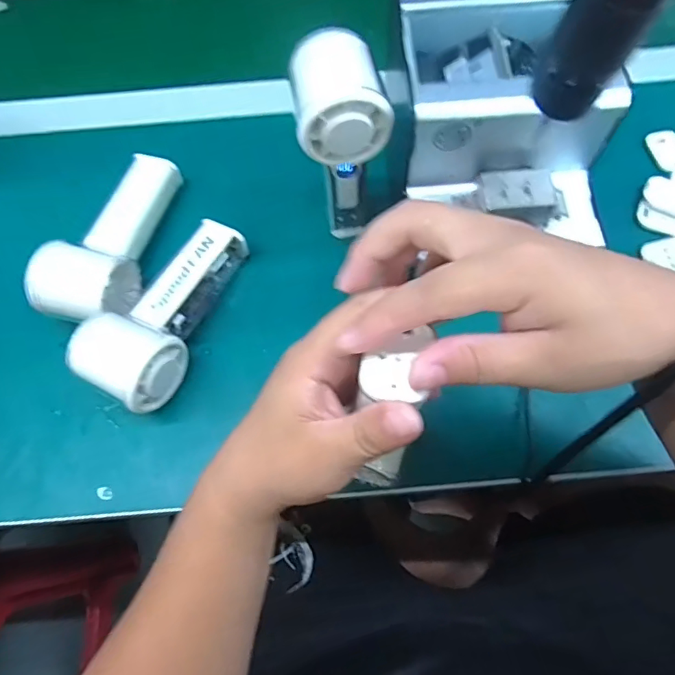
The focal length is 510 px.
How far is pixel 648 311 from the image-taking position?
19.3cm

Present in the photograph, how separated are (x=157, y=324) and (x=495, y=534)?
49.2cm

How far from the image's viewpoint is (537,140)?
1.128 feet

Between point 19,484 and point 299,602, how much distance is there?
0.824 feet

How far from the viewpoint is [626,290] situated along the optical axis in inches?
7.47

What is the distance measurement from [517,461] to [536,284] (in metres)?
0.195

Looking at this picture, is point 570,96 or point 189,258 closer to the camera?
point 570,96

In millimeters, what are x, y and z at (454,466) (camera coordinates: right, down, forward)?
(83, 91, 359)

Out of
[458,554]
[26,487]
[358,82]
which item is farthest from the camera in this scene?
[458,554]

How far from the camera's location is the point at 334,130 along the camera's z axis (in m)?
0.306

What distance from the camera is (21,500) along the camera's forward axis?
36.8 centimetres

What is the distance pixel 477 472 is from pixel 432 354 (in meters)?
0.181

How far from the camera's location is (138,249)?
0.406 metres

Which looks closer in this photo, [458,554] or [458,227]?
[458,227]

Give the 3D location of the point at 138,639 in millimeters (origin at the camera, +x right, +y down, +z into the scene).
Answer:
(-103, 156, 265)

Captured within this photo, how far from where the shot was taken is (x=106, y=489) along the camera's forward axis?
1.190 ft

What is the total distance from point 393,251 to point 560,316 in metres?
0.072

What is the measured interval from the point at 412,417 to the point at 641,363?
9.0 cm

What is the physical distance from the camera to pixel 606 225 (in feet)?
1.381

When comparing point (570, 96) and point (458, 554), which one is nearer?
point (570, 96)

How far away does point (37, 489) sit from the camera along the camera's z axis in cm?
37.5

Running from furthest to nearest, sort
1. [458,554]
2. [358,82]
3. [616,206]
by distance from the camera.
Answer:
[458,554] → [616,206] → [358,82]

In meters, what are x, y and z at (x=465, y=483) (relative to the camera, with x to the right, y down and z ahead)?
(0.090, 0.103, 0.357)
